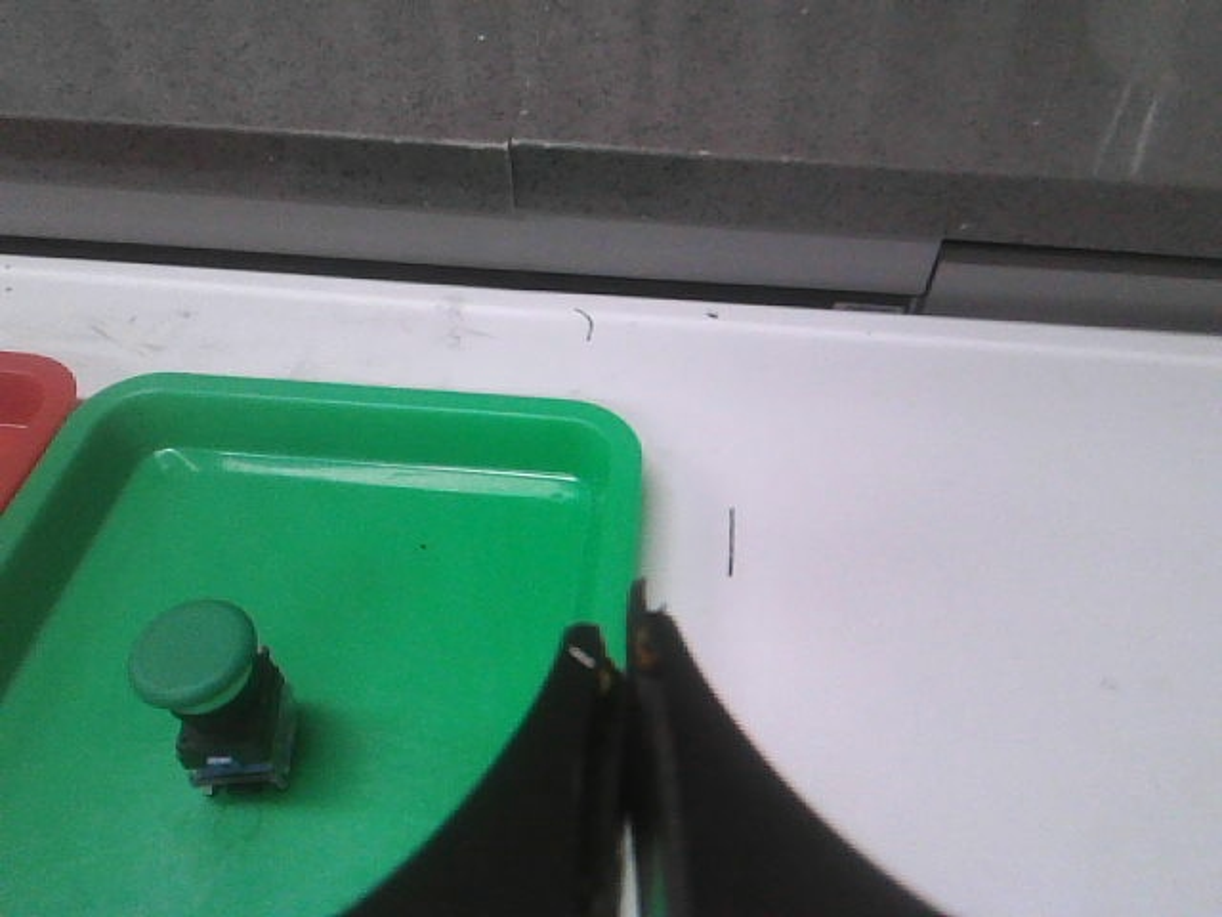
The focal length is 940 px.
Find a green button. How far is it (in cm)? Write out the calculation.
Location: (193, 658)
Opposite edges: (130, 656), (252, 656)
Apparent span = 252 - 130 = 122 px
True span: about 3.6 cm
Depth = focal length * true span / apparent span = 940 * 3.6 / 122 = 27.7 cm
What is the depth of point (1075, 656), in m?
0.380
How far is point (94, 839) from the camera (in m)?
0.320
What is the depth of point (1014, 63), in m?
0.531
